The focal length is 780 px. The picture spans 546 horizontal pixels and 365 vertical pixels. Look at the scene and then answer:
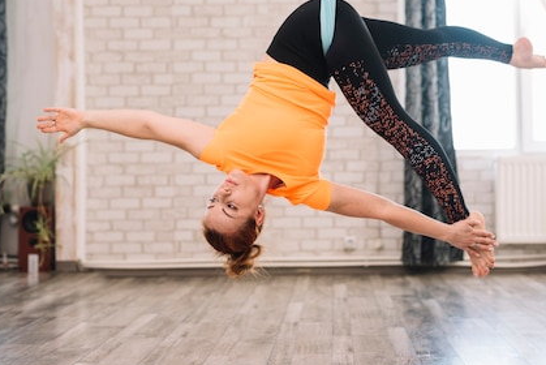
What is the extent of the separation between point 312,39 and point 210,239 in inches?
32.7

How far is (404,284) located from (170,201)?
1.95 metres

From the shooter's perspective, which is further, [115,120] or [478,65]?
[478,65]

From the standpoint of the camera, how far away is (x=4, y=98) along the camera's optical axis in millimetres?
6318

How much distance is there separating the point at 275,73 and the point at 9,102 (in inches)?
163

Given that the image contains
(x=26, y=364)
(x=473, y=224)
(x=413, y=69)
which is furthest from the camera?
(x=413, y=69)

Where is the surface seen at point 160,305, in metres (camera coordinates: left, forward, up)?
(0.68, 4.78, -0.74)

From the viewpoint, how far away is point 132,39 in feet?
20.3

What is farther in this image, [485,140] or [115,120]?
[485,140]

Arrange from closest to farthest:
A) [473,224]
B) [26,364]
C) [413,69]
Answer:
[473,224] < [26,364] < [413,69]

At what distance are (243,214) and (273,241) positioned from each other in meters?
3.27

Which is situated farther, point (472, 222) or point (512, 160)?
point (512, 160)

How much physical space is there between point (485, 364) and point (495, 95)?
338cm

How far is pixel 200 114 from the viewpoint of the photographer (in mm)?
6106

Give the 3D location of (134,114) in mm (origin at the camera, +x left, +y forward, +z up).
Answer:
(514, 2921, 256)

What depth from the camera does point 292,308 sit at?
4611 mm

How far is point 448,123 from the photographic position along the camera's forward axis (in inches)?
231

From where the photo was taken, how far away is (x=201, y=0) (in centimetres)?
612

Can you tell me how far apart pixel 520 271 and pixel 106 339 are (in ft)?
11.4

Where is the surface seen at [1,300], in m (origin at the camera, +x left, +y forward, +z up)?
(1.67, 4.92, -0.72)

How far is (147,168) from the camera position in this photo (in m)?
6.18

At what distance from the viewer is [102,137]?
6.24 m

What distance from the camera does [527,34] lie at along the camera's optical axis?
6017mm
